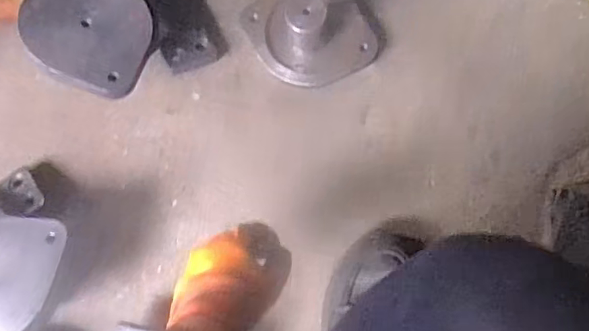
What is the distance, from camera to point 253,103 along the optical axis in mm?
692

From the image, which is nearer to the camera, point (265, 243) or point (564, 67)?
point (265, 243)

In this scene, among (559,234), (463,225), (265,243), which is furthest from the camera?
(463,225)

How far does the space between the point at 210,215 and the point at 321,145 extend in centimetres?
16.1

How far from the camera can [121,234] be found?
0.665m

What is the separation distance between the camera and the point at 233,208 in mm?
680

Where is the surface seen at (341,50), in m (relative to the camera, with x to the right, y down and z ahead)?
(0.060, -0.145, 0.679)

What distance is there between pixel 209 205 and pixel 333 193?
0.506 ft

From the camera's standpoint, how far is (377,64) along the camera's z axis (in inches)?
26.70

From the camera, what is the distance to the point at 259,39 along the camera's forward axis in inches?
27.18

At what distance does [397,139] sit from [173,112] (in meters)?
0.283

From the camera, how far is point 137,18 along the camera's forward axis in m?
0.642

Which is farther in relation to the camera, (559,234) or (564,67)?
(564,67)

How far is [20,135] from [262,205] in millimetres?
302

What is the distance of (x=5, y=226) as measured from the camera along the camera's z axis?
1.922 ft

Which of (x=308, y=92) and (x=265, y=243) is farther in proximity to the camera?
(x=308, y=92)

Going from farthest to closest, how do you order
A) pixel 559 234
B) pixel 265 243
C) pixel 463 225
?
pixel 463 225 → pixel 559 234 → pixel 265 243

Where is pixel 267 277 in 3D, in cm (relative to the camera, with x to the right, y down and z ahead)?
(-2.4, 10.5, 51.2)

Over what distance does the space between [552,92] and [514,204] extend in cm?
15.7

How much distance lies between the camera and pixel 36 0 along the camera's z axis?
0.632 meters

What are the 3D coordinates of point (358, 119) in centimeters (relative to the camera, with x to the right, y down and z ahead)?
(8.1, -5.8, 67.5)

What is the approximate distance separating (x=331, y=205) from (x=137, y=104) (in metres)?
0.273

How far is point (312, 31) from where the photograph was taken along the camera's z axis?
63.3cm
